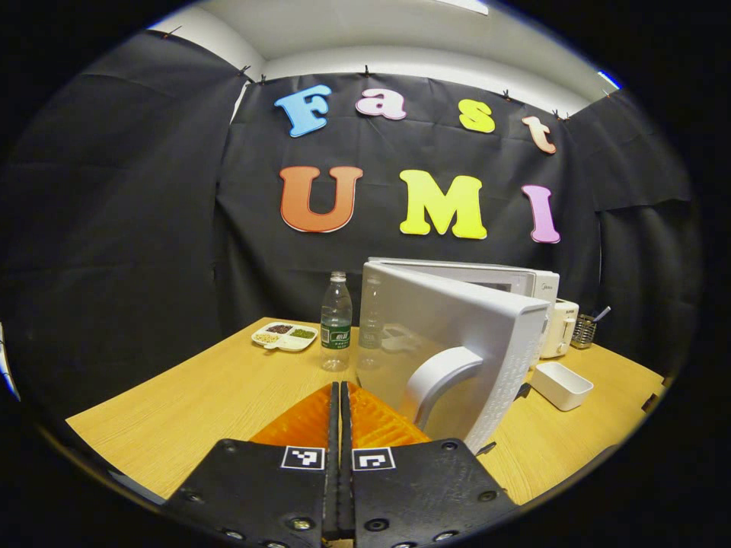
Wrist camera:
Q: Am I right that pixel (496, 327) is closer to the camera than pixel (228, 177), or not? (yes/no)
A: Yes
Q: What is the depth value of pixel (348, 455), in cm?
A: Pixel (348, 455) sits about 6.4cm away.
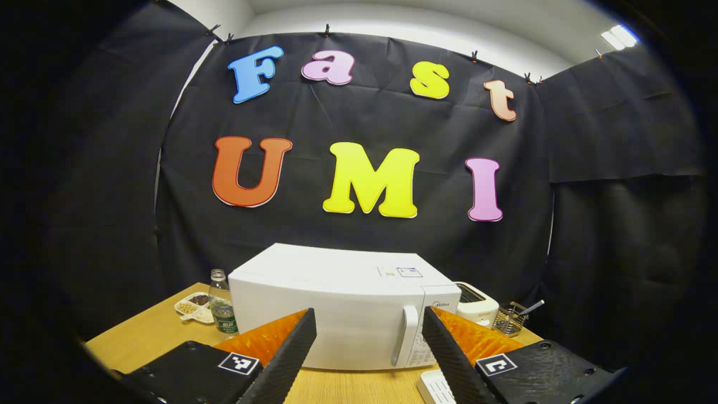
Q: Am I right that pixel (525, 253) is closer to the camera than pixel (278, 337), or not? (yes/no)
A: No
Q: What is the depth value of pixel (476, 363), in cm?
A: Pixel (476, 363) sits about 6.0cm away.
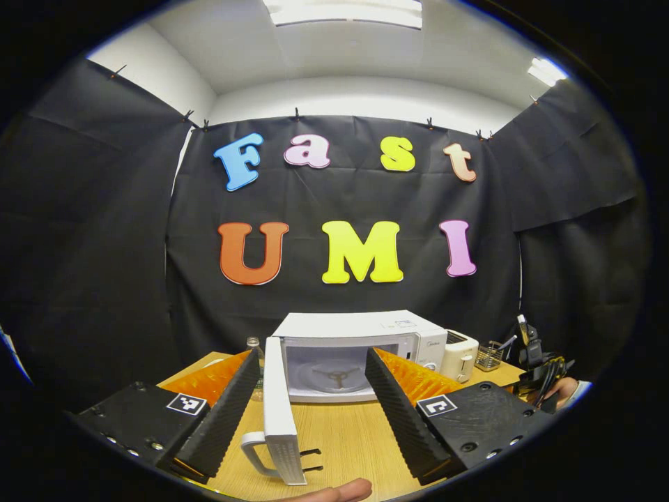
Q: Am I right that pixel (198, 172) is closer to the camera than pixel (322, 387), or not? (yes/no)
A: No
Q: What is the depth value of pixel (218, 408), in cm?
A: Pixel (218, 408) sits about 6.0cm away.
